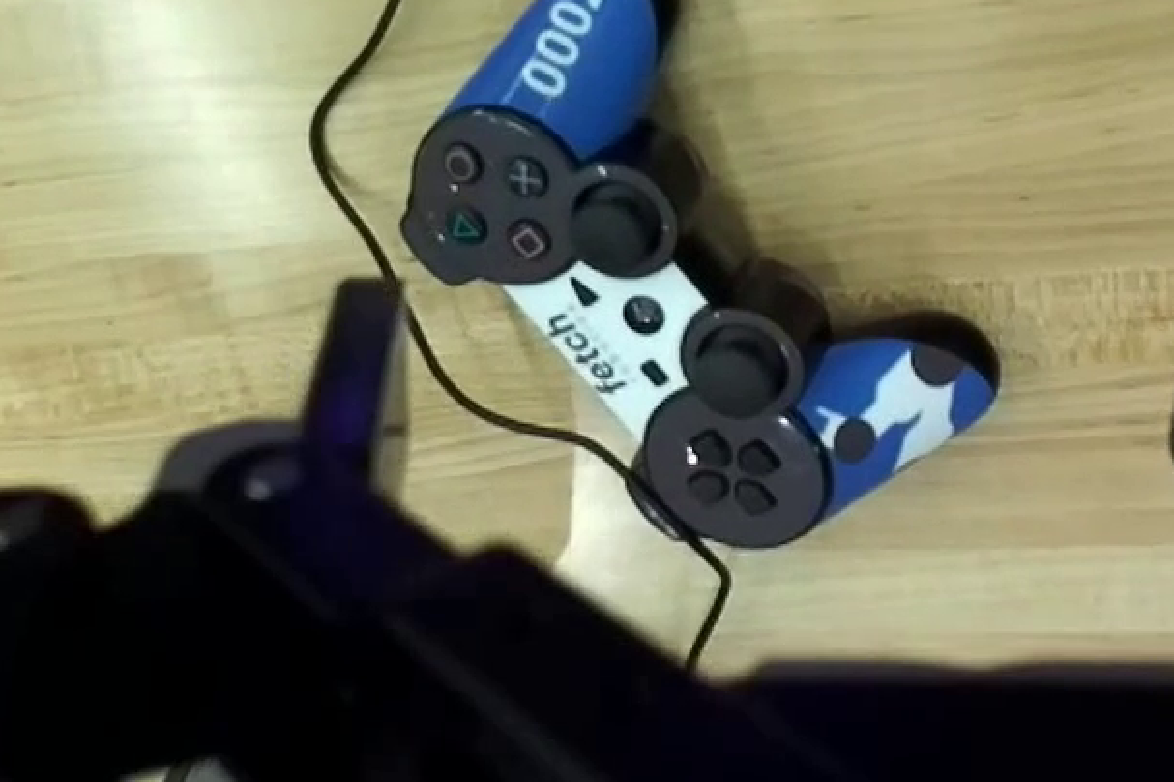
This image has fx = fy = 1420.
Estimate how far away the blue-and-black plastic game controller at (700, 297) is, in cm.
34.1
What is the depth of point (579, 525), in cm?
41.8
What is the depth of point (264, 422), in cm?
43.3
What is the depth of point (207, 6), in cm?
40.1
